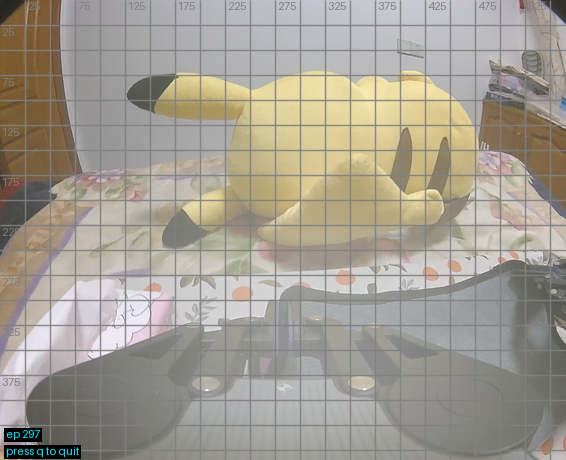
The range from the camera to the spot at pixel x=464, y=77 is 109.1 centimeters.
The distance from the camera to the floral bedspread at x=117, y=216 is 42.2 centimeters.
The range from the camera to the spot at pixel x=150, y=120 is 118.3 centimeters.
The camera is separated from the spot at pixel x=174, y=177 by 55.6 centimeters.
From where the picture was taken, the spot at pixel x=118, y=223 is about 40.7 centimeters away.
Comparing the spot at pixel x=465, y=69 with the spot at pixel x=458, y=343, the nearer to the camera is the spot at pixel x=458, y=343.
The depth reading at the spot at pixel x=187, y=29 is 92.1 centimeters.
